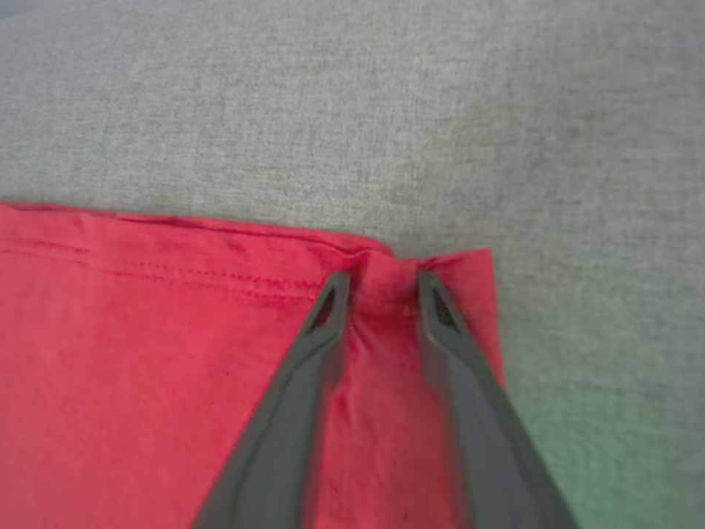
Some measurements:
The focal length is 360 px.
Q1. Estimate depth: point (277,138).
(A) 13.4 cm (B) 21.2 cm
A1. (A)

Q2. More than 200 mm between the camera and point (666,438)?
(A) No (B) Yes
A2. (A)

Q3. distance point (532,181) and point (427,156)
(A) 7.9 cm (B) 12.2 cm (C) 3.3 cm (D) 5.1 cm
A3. (C)

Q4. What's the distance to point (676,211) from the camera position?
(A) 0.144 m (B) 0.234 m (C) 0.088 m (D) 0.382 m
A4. (C)

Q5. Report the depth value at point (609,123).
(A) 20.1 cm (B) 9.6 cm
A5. (B)

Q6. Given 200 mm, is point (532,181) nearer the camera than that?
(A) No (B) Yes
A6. (B)

